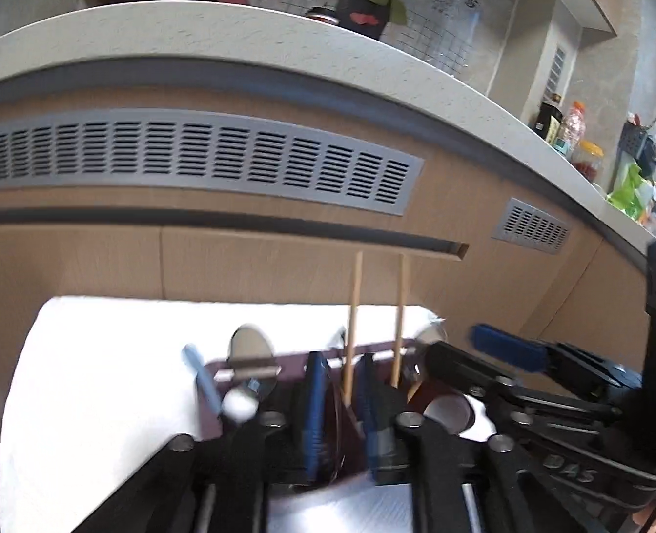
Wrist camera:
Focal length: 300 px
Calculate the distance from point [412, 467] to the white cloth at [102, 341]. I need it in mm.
approx 315 mm

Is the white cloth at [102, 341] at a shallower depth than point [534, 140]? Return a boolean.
True

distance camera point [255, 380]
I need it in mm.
About 158 mm from the camera.

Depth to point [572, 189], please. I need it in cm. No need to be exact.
Estimated at 39 cm.

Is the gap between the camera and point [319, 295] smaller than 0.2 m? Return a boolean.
False

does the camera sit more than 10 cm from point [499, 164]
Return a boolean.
True

